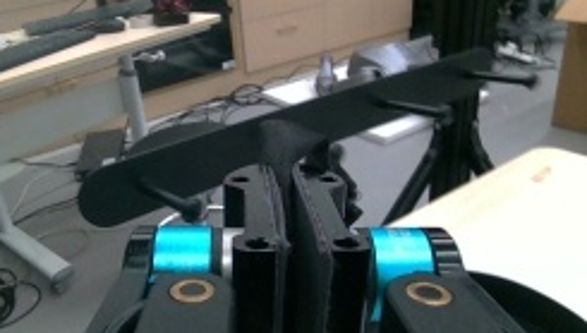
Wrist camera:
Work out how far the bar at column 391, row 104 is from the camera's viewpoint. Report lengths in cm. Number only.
26.5
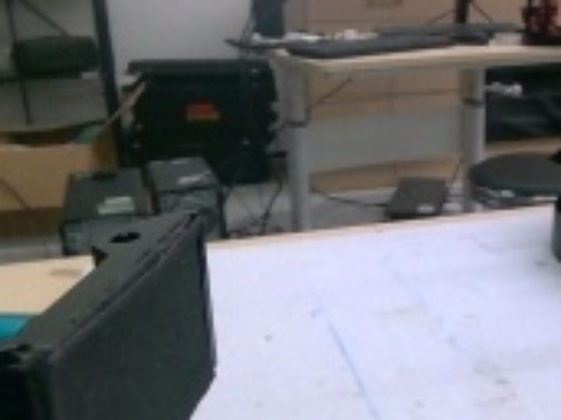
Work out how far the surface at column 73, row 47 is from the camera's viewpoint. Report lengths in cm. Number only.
284.1
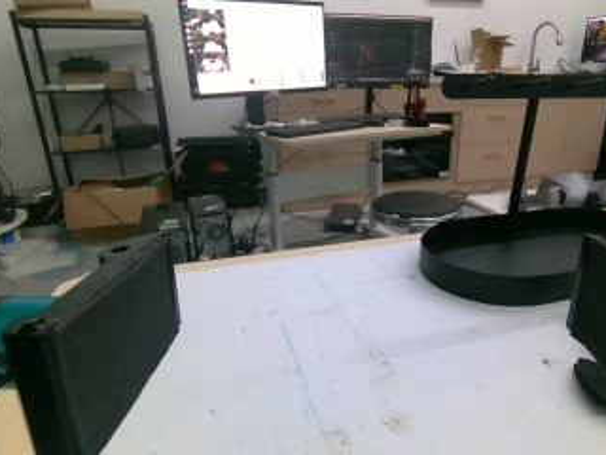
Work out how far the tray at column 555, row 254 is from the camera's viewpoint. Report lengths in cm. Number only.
44.3
